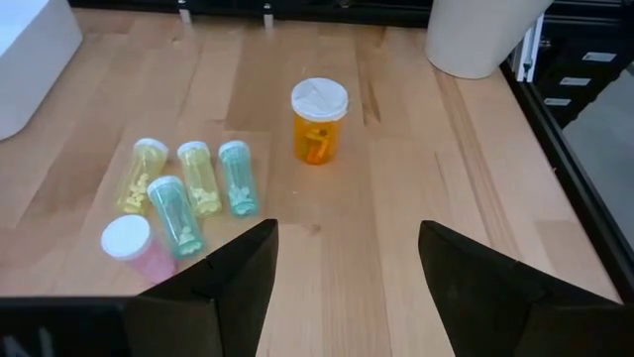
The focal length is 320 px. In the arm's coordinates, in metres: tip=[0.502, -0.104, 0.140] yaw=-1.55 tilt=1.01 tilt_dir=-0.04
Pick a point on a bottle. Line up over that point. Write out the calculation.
Bottle: at (194, 155)
Where the gripper would land: (317, 334)
Offset right in the image: about -0.106 m
Offset up in the image: about 0.130 m
Image right, in the arm's axes = (cos(yaw), sin(yaw)) = (cos(-1.55), sin(-1.55)) = (0.021, -1.000)
Image up, in the arm's axes = (-sin(yaw), cos(yaw)) = (1.000, 0.021)
Move = offset right * image right + offset up * image up = -0.106 * (0.021, -1.000) + 0.130 * (1.000, 0.021) = (0.128, 0.109) m
Goal = tip + move = (0.502, -0.104) + (0.128, 0.109) = (0.630, 0.005) m
Length of the move = sqrt(0.128^2 + 0.109^2) = 0.168 m
Lined up already (within 0.02 m)? 0.168 >= 0.02, so no
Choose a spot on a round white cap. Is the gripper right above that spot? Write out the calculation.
Round white cap: at (151, 142)
Where the gripper would land: (317, 334)
Offset right in the image: about -0.144 m
Offset up in the image: about 0.138 m
Image right, in the arm's axes = (cos(yaw), sin(yaw)) = (cos(-1.55), sin(-1.55)) = (0.021, -1.000)
Image up, in the arm's axes = (-sin(yaw), cos(yaw)) = (1.000, 0.021)
Move = offset right * image right + offset up * image up = -0.144 * (0.021, -1.000) + 0.138 * (1.000, 0.021) = (0.135, 0.147) m
Goal = tip + move = (0.502, -0.104) + (0.135, 0.147) = (0.637, 0.043) m
Length of the move = sqrt(0.135^2 + 0.147^2) = 0.200 m
Lined up (within 0.02 m)? 0.200 >= 0.02, so no
